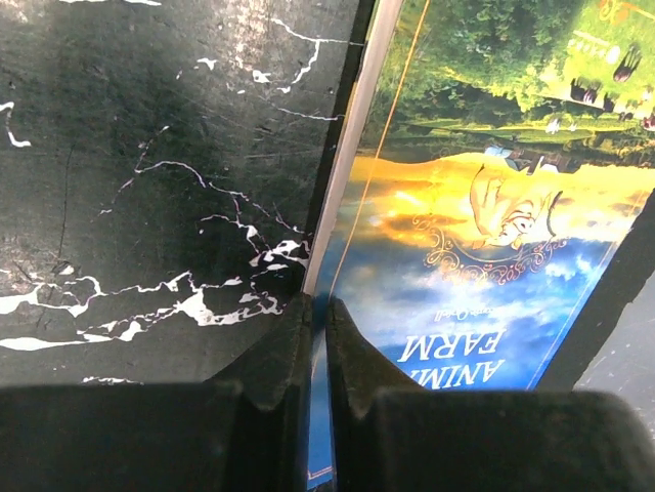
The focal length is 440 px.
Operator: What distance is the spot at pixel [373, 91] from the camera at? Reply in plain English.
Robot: The depth is 4.8 inches.
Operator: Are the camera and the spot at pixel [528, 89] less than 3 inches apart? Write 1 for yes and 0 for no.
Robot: 0
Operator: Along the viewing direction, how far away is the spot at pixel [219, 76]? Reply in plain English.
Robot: It's 4.3 inches away.
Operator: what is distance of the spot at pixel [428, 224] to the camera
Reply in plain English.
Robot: The spot at pixel [428, 224] sits about 5.9 inches away.
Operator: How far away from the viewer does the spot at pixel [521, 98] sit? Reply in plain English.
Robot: Around 5.5 inches.
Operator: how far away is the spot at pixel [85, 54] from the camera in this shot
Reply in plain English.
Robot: It's about 3.8 inches away.
